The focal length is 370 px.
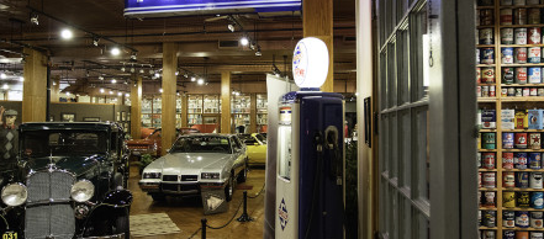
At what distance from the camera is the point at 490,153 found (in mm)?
4001

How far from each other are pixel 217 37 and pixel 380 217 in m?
11.3

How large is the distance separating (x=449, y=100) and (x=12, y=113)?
23.1 feet

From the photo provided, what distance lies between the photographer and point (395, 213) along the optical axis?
6.79ft

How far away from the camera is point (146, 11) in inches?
172

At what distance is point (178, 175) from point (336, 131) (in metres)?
4.64

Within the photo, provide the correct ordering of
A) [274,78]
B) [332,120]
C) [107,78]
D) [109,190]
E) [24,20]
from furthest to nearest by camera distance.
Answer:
1. [107,78]
2. [24,20]
3. [109,190]
4. [274,78]
5. [332,120]

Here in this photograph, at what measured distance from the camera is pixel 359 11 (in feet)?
12.3

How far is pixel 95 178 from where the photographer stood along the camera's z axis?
4864 mm

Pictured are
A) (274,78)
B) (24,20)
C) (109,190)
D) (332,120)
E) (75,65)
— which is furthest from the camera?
(75,65)

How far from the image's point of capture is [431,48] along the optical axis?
1222 millimetres

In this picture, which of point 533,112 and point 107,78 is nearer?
point 533,112

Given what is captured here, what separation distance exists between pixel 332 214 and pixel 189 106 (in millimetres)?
24304

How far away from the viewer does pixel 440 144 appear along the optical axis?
1.11 metres

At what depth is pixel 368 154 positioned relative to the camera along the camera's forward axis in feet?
9.83

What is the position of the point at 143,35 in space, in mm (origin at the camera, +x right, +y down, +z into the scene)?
(-4464, -2943, 12715)

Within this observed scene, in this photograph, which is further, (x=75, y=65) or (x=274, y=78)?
(x=75, y=65)

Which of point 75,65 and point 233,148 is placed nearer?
point 233,148

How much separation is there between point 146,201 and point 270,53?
7749 millimetres

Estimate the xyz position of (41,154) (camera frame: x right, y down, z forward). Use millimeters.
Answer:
(-3249, 494, 5147)

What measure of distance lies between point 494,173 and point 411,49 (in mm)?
2996

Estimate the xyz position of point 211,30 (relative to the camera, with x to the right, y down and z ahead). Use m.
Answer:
(-1.99, -2.95, 12.08)

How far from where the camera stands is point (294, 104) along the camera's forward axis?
2890 mm
